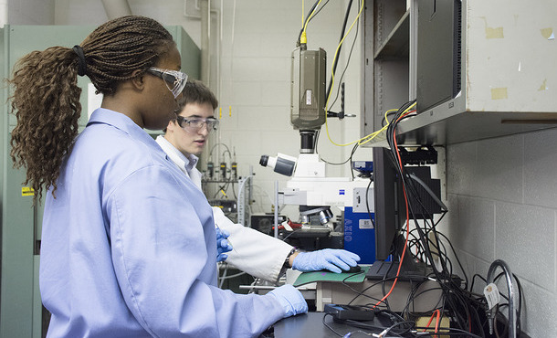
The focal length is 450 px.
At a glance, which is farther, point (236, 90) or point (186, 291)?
point (236, 90)

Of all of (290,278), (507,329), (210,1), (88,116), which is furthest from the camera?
(210,1)

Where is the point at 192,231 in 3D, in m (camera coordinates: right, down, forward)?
(-0.15, 0.11, 0.77)

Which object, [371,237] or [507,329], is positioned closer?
[507,329]

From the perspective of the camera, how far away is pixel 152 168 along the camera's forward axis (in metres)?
0.76

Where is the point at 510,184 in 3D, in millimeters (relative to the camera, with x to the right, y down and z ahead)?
(600, 41, 1152)

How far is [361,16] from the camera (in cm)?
183

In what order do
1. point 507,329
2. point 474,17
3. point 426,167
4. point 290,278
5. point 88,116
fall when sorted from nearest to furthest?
point 474,17 < point 507,329 < point 426,167 < point 290,278 < point 88,116

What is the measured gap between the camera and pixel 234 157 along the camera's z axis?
3.66 m

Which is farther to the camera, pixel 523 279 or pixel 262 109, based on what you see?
pixel 262 109

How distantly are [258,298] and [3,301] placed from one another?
8.08 ft

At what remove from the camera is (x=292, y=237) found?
6.16ft

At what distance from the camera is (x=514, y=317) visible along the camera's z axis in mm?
1004

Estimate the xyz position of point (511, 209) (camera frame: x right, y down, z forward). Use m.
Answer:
(0.60, 0.10, 1.15)

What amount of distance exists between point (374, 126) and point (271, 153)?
6.18 feet

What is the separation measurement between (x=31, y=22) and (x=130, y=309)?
3.21 meters

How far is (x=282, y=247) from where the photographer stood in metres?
1.56

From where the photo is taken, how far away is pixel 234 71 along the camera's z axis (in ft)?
12.0

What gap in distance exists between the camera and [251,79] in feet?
12.0

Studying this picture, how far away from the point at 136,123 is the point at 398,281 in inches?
30.2

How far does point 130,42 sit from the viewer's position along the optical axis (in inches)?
33.7

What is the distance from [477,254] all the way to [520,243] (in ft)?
1.04

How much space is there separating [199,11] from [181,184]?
10.5ft
